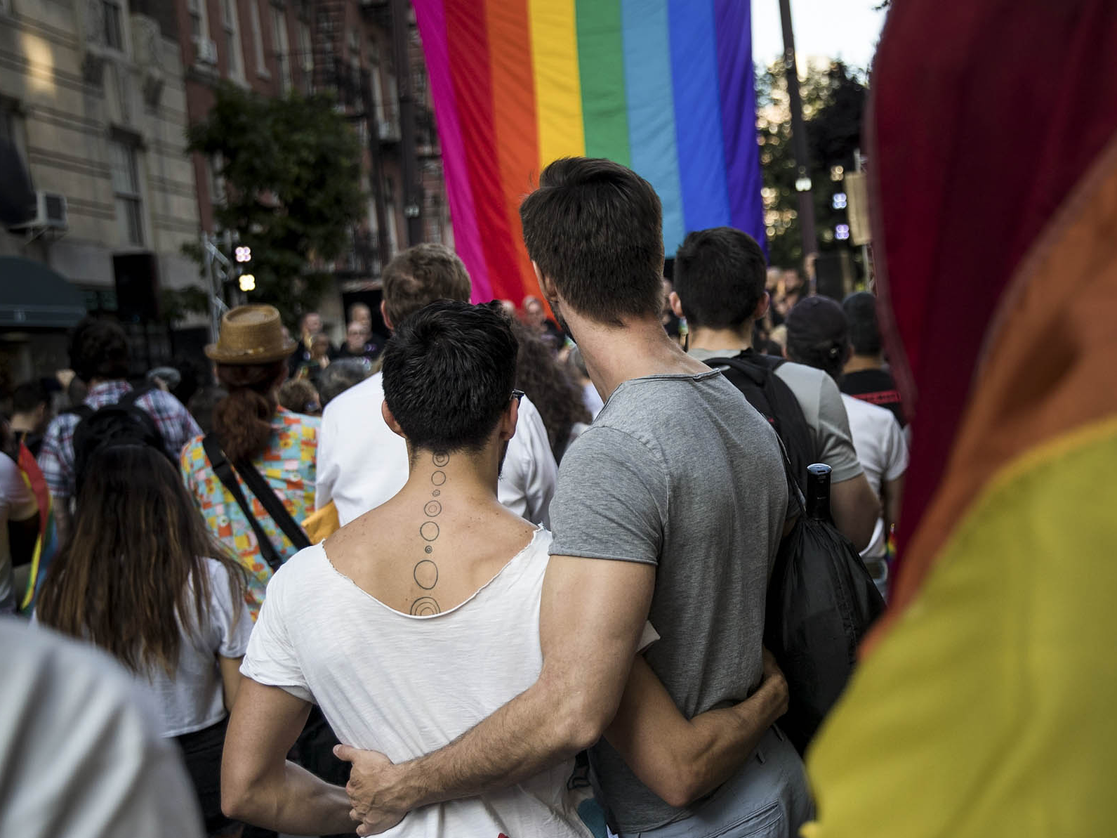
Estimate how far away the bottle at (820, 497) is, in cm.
275.8
